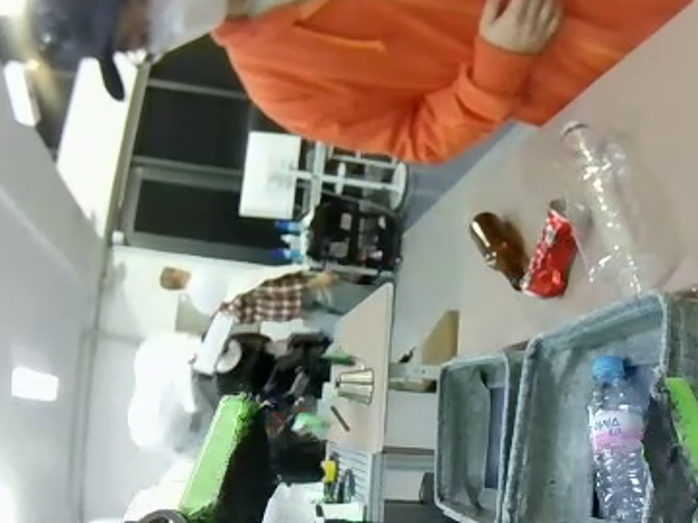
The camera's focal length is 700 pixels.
how far away is point column 22, row 392 from the camera in this shot
(Unit: m) Just the number. -> 3.68
Distance, point column 427, row 359 to point column 80, row 398 in m? Just the number. -> 3.23
Farther one, point column 516, row 53 or point column 16, row 514? -> point column 16, row 514
Which is the closer of the two, point column 80, row 398 or point column 501, row 283? -> point column 501, row 283
Is it more than 1 metre from the camera to point column 617, row 351? -> no
Please determine how far apart point column 16, row 514 and point column 501, row 283 are. (Unit: m) Just the number. -> 3.38
